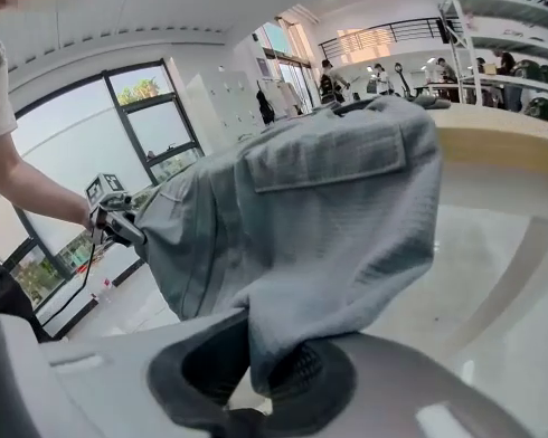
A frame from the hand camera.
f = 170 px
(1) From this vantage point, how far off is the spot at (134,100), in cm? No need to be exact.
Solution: 164cm
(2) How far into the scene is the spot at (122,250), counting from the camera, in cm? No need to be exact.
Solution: 153cm
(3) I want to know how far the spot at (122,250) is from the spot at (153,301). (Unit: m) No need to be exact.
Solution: 0.97m
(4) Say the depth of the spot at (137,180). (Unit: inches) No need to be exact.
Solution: 72in
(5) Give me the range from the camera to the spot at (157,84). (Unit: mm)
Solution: 1834mm
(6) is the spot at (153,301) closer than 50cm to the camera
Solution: No
